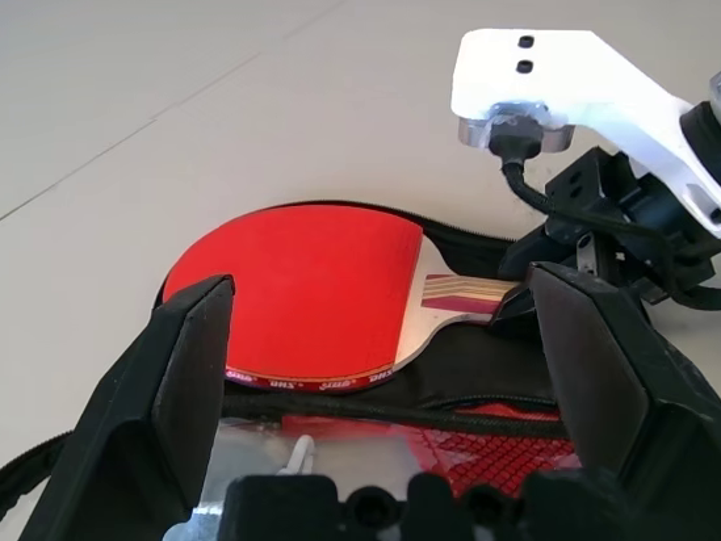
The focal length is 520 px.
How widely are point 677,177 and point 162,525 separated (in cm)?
20.3

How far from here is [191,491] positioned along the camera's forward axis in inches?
3.47

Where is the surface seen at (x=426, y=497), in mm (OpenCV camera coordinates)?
(8, 27, 63)

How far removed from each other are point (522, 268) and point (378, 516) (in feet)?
0.77

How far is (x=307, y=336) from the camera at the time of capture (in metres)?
0.27

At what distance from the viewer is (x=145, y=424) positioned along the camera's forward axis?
7.5cm

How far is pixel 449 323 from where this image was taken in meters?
0.28

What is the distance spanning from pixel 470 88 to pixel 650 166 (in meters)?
0.07

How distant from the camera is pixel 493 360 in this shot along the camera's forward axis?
0.856 feet

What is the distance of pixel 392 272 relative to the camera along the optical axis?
0.971 ft

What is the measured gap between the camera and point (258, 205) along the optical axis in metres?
0.37

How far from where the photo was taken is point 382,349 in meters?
0.26

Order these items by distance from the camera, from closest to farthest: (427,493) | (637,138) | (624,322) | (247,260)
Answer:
(427,493)
(624,322)
(637,138)
(247,260)

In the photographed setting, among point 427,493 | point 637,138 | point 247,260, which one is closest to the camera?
point 427,493

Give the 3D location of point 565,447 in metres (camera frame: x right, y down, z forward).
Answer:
(0.086, 0.074, 0.219)

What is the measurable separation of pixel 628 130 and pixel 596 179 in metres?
0.04

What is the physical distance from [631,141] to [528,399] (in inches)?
4.69

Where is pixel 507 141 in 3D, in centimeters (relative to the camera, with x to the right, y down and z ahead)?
(5.5, -4.8, 19.5)

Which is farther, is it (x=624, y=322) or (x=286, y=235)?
(x=286, y=235)

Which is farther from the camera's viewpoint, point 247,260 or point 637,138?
point 247,260

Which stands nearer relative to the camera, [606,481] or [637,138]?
[606,481]

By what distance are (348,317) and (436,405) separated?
6.6 cm

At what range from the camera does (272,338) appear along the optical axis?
268 mm
